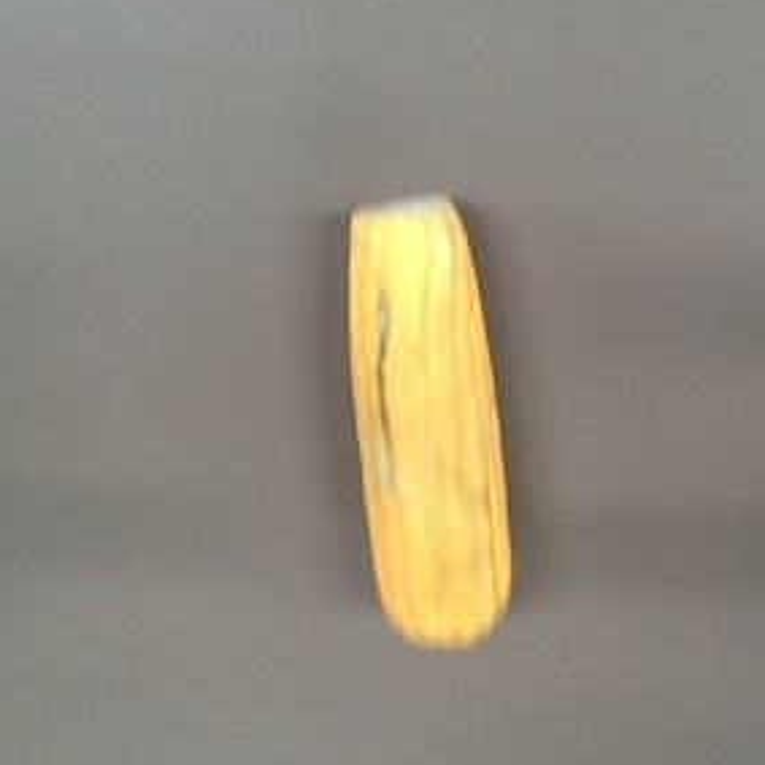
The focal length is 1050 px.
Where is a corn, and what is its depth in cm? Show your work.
Position in the image: (433, 423)
Edges: (400, 202), (456, 647)
Size in pixels = √((456 − 400)² + (647 − 202)²) = 449 px
Actual size ≈ 15.7 cm
Depth = focal length × actual size ÷ size in pixels = 1050 × 15.7 ÷ 449 = 36.7 cm
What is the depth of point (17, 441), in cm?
39.5
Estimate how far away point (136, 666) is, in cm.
42.7
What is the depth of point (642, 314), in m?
0.38
